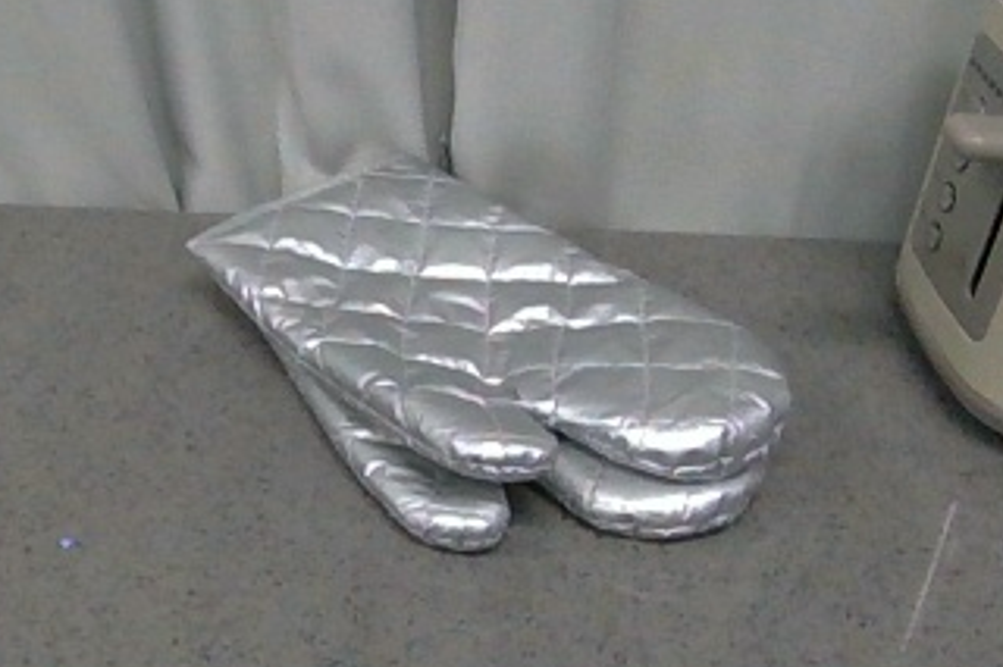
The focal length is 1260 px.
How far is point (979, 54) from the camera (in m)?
0.53
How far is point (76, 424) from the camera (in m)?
0.55
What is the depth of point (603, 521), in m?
0.50
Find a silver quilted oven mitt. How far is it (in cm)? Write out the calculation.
Location: (452, 333)
Edge pixels: (202, 237), (737, 513)
Span in pixels = √((737 − 202)² + (513 − 237)²) = 602 px
Physical span ≈ 27.8 cm
Distance = focal length × physical span / span in pixels = 1260 × 27.8 / 602 = 58.2 cm
